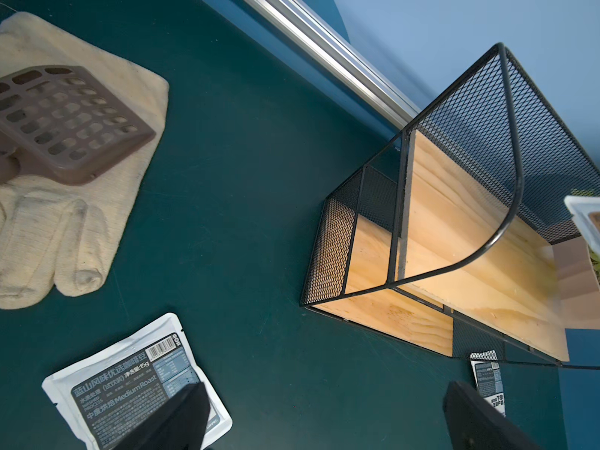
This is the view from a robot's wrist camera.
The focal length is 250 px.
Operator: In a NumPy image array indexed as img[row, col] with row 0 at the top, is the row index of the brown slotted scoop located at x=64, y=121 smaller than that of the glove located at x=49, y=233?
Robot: yes
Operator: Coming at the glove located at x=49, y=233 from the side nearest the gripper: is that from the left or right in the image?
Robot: right
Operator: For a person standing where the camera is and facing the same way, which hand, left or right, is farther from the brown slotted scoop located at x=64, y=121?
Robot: right
